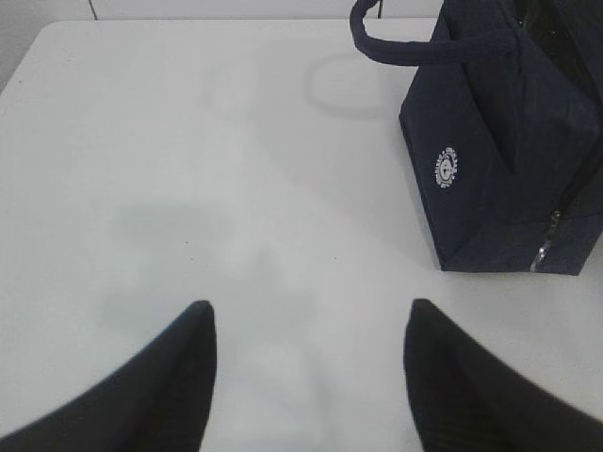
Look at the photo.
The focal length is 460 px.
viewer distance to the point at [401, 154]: 510 mm
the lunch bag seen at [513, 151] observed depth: 314 mm
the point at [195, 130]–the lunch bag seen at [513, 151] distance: 350 mm
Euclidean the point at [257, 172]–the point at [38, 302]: 234 mm
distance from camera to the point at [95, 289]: 407 mm
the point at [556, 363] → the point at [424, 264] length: 126 mm
